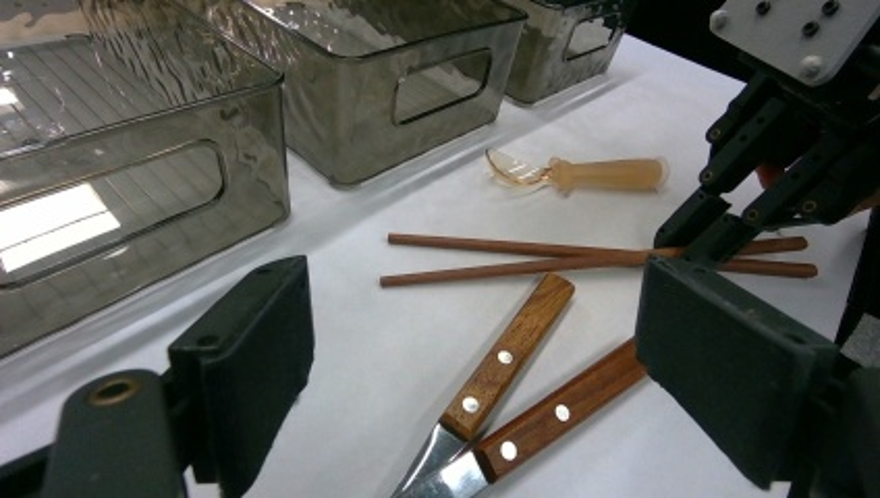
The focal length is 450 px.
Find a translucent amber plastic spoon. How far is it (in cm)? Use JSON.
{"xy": [625, 173], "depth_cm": 29.3}
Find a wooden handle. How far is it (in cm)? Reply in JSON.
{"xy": [478, 397], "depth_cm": 16.8}
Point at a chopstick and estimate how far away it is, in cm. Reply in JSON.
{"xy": [594, 256], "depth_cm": 24.5}
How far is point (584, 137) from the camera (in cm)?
34.3
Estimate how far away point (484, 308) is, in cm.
21.3
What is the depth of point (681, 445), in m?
0.179
